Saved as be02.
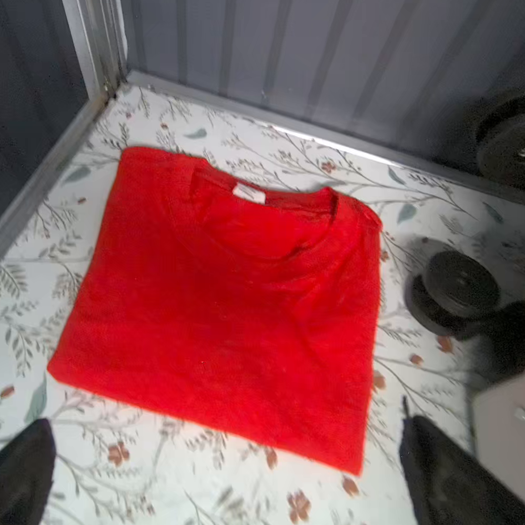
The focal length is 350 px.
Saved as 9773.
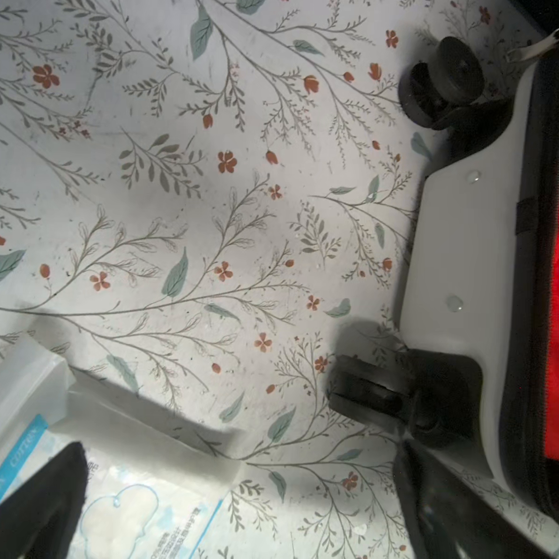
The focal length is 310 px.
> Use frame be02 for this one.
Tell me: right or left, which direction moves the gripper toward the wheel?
right
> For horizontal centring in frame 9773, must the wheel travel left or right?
left
